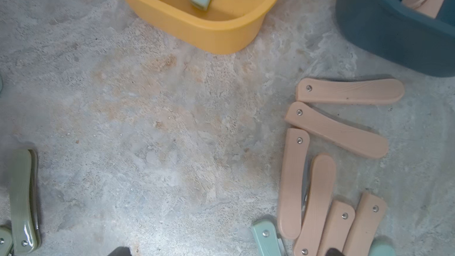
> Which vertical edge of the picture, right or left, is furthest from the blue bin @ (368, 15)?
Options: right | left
left
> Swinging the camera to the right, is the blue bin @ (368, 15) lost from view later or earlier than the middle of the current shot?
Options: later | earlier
later
